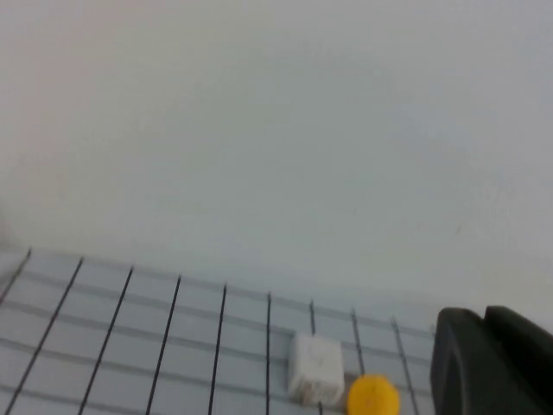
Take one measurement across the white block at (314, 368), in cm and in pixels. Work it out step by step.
Real size ≈ 4.8 cm
Edge pixels: (289, 368), (343, 368)
Apparent size = 343 - 289 = 54 px
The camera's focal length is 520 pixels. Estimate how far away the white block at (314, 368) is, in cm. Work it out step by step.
Distance from the camera = focal length · real size / apparent size = 520 · 4.8 / 54 = 46.2 cm
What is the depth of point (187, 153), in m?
0.478
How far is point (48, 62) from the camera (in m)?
0.428
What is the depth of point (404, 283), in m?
0.571
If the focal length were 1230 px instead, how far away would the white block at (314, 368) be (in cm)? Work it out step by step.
Distance from the camera = focal length · real size / apparent size = 1230 · 4.8 / 54 = 109.3 cm
